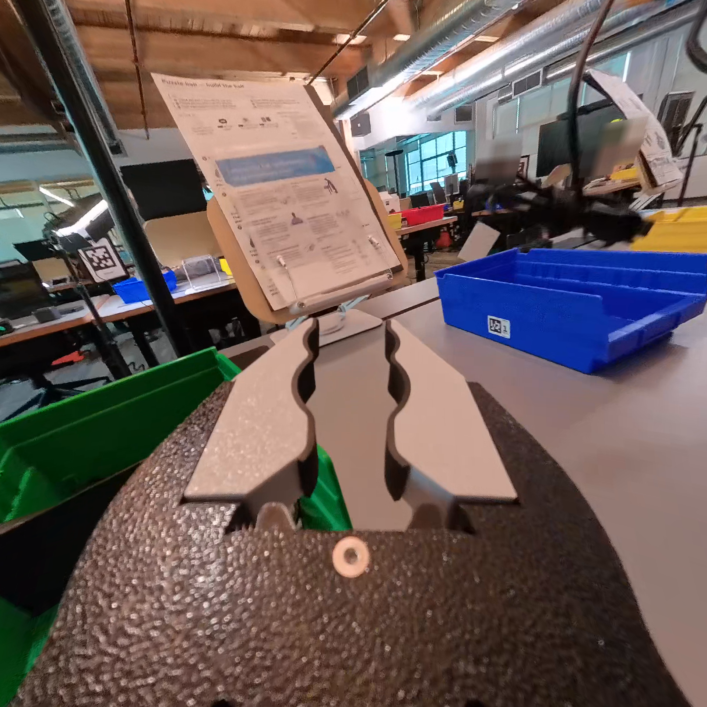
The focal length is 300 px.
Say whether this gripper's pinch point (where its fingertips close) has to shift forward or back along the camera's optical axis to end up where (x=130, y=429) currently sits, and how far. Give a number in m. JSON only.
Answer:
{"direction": "forward", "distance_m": 0.189}

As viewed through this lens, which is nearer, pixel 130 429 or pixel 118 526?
pixel 118 526

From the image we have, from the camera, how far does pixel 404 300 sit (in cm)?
76.3

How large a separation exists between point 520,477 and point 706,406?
37.8 centimetres

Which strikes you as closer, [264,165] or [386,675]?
[386,675]

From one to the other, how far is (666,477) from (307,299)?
0.452 meters

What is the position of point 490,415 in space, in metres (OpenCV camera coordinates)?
(0.038, 0.017, 0.083)

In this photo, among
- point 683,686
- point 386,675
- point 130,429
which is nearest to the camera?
point 386,675

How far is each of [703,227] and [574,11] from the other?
6.119 metres

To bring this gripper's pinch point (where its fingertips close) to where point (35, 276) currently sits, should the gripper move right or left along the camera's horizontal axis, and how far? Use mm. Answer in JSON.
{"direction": "left", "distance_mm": 2225}

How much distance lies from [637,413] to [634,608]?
0.345m

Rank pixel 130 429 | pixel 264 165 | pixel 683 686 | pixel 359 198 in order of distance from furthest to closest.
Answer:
1. pixel 359 198
2. pixel 264 165
3. pixel 130 429
4. pixel 683 686

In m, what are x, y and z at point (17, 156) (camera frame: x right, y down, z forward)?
(-5.130, -3.007, 4.523)

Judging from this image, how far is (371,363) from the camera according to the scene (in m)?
0.489

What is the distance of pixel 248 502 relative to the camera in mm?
63

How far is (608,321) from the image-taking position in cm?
46.9

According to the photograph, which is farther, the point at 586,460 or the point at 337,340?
the point at 337,340

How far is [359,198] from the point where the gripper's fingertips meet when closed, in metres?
0.533

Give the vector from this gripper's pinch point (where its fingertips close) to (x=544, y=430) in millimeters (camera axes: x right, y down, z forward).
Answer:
(191, 92, 145)

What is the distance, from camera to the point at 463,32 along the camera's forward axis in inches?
135.88

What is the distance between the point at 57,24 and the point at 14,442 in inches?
156.94

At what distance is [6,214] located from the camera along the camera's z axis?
469.4 cm

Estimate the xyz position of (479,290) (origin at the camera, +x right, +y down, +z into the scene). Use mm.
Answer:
(197, -98, 465)

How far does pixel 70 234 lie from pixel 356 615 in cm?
171.5

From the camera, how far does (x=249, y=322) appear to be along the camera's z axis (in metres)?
2.156

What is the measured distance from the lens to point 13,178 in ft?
15.014

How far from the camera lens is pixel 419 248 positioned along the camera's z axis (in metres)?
2.584
